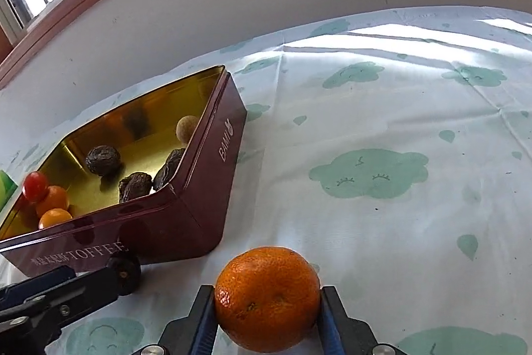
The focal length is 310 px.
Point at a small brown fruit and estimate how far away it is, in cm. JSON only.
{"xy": [184, 128], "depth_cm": 25.5}
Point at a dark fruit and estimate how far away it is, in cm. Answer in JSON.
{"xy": [101, 159], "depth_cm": 28.1}
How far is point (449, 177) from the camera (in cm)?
15.2
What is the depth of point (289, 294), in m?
0.104
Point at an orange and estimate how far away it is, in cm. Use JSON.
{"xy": [267, 290], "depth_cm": 10.3}
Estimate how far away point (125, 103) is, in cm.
29.1
